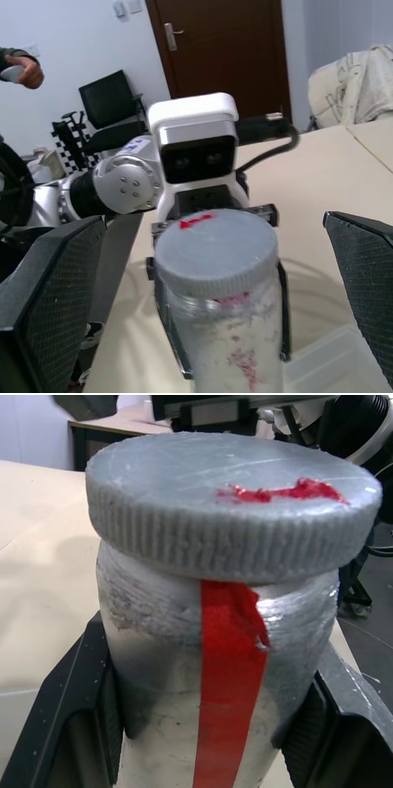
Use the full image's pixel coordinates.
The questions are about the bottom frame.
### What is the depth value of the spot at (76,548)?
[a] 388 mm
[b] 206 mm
[a]

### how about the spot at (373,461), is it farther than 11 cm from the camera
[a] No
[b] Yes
[b]

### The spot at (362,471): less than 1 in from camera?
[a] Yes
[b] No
[b]

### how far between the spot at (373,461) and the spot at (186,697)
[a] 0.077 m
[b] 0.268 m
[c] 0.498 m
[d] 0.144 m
[b]

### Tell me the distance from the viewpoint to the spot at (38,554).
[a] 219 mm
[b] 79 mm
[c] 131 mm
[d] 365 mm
[d]

